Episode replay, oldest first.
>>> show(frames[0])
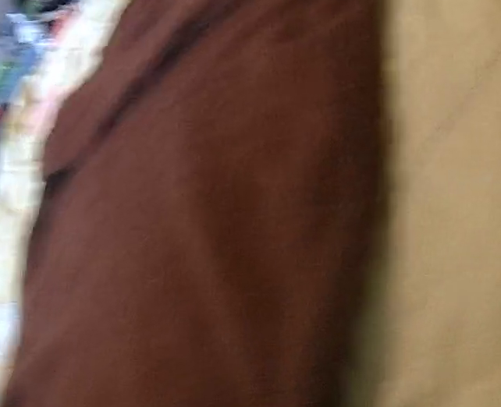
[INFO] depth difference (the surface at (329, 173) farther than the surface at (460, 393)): 62 mm
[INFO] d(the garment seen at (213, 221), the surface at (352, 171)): 73 mm
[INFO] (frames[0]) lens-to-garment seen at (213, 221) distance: 236 mm
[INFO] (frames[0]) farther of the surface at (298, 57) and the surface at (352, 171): the surface at (298, 57)
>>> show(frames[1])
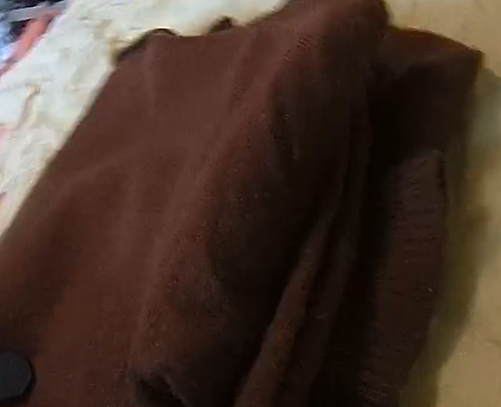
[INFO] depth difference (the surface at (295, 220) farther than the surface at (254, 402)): 25 mm
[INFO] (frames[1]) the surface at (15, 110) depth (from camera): 605 mm
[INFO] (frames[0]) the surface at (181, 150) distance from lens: 291 mm
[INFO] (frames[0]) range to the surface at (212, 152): 266 mm
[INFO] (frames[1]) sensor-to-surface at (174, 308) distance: 117 mm
